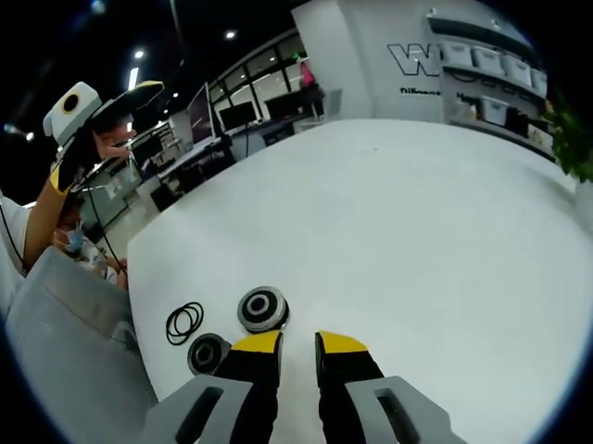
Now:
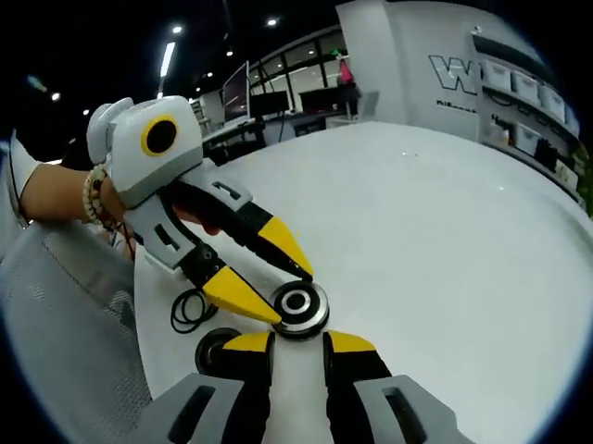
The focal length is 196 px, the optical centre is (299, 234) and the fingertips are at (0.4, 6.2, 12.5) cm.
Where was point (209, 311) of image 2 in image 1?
[196, 322]
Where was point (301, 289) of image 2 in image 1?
[262, 294]
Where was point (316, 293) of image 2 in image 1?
[274, 295]
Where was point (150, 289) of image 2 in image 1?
[145, 311]
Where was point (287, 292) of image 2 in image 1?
[251, 297]
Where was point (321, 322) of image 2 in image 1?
[280, 318]
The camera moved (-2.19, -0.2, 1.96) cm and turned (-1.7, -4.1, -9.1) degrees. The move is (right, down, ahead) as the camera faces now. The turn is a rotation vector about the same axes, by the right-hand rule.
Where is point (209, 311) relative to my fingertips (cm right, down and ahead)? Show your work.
In image 1: (196, 322)
Lens distortion: too large to triangulate
Estimated depth: about 15.0 cm
Right of the camera: about -7.8 cm
Down from the camera: about 6.8 cm
From the fingertips = (right, down, depth) - fingertips = (-7.8, 6.8, 15.0) - (0.4, 6.2, 12.5) = (-8.2, 0.6, 2.5) cm
Between the fingers? no
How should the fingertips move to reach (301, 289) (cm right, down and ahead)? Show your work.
In image 1: (262, 294)
Lens distortion: too large to triangulate
Estimated depth: about 13.4 cm
Right of the camera: about 0.2 cm
Down from the camera: about 3.9 cm
From the fingertips = (right, down, depth) - fingertips = (0.2, 3.9, 13.4) - (0.4, 6.2, 12.5) = (-0.2, -2.3, 0.9) cm
Between the fingers? no
